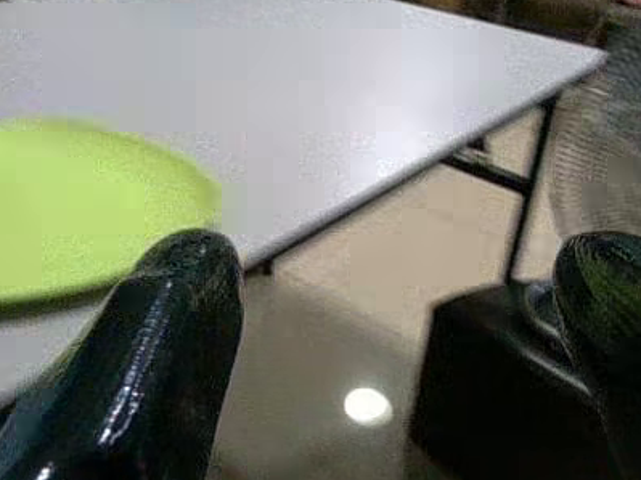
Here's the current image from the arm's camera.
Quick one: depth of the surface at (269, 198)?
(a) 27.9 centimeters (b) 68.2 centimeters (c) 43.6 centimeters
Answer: c
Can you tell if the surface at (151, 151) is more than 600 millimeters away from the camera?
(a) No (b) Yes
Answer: a
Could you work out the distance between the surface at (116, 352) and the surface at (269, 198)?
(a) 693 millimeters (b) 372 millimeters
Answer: b
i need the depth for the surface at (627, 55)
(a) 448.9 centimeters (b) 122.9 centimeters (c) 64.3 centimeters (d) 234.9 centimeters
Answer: c
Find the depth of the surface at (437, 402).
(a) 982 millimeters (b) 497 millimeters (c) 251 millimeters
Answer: a
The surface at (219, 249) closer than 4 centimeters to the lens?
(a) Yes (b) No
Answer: b
